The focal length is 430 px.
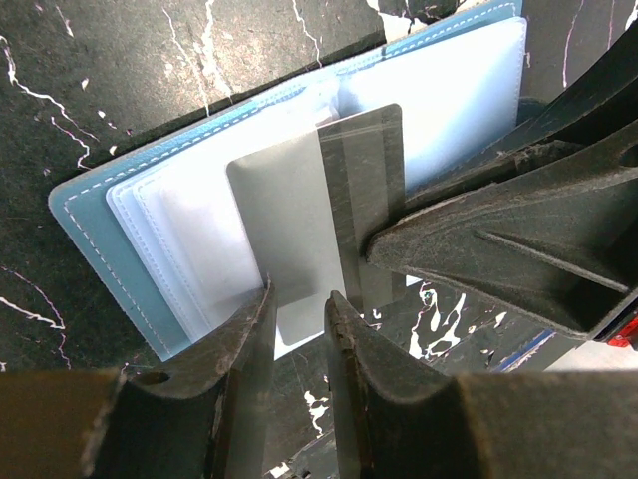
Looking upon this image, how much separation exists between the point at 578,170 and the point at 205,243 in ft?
0.353

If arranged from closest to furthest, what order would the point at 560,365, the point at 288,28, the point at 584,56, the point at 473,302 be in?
1. the point at 288,28
2. the point at 584,56
3. the point at 473,302
4. the point at 560,365

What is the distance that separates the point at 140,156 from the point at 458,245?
0.100 metres

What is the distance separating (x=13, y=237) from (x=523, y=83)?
18.9 centimetres

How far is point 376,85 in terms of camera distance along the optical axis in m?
0.132

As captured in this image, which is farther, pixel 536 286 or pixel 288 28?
pixel 536 286

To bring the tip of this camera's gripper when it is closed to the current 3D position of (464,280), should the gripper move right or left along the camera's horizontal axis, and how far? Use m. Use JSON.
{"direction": "right", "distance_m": 0.058}

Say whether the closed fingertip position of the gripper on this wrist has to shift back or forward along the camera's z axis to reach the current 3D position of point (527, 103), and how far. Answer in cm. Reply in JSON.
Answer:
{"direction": "forward", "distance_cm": 3.6}

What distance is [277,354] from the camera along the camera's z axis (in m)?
0.172

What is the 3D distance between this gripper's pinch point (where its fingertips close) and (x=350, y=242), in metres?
0.026

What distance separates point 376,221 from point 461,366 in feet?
0.587

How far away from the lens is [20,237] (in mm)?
105

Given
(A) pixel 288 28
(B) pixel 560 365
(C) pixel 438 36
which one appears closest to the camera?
(A) pixel 288 28

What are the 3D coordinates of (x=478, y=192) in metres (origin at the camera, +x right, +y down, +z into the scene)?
(0.049, -0.015, 0.136)

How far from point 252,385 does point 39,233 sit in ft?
0.220

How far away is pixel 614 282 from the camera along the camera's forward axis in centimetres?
13.2

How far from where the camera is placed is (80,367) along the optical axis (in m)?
0.133

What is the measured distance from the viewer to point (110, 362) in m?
0.138

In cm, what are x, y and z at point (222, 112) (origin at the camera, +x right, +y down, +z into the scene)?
(-2.6, -3.4, 11.6)

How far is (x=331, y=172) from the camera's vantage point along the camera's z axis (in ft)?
0.439

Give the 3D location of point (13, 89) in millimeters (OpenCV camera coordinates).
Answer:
(-67, -33, 91)

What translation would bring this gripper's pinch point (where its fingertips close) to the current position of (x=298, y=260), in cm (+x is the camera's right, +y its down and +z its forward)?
(0.1, -1.2, -0.2)

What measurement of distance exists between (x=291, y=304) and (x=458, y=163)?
81 mm

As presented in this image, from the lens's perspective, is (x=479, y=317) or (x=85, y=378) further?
(x=479, y=317)

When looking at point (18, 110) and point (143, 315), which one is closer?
point (18, 110)

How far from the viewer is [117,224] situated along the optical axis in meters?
0.112

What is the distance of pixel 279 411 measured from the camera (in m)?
0.202
